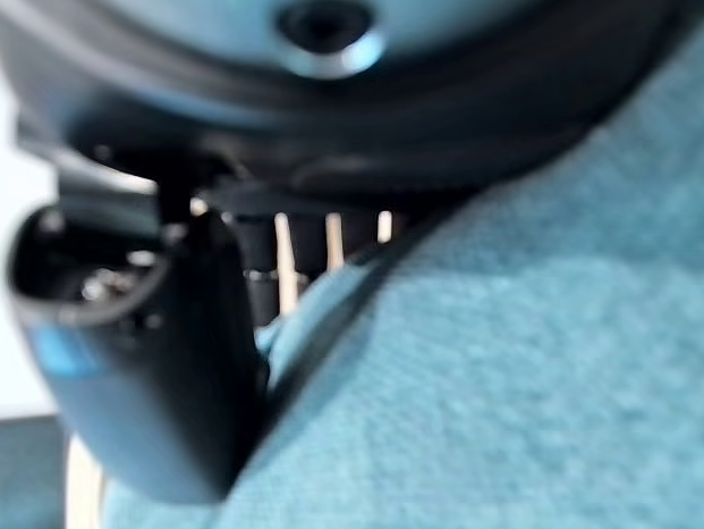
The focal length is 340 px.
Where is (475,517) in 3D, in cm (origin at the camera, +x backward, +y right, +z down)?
(-4.7, 1.7, 3.6)

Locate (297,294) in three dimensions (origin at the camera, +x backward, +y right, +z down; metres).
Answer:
(-0.138, -0.022, 0.012)

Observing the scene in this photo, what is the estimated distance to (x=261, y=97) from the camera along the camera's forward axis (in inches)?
1.88

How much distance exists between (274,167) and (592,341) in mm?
57

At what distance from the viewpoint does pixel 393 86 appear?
0.048 m

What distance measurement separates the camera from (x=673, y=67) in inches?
1.93

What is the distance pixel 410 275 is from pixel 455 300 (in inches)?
0.40

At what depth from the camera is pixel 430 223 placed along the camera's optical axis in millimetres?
73

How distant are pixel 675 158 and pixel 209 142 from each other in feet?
0.224

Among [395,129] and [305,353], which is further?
[305,353]

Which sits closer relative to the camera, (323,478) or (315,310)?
(323,478)

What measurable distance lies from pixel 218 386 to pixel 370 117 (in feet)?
0.181

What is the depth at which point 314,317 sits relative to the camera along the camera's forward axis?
81 millimetres

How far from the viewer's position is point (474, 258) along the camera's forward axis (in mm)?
63

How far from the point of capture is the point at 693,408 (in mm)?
41

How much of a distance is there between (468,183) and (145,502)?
0.102m

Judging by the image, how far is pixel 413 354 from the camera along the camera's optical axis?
6.2 cm

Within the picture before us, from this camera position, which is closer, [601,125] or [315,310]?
[601,125]

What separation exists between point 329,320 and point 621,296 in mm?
52

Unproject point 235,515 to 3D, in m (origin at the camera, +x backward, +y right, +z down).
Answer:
(-0.068, -0.024, 0.051)

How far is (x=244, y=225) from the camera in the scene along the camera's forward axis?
4.36 inches
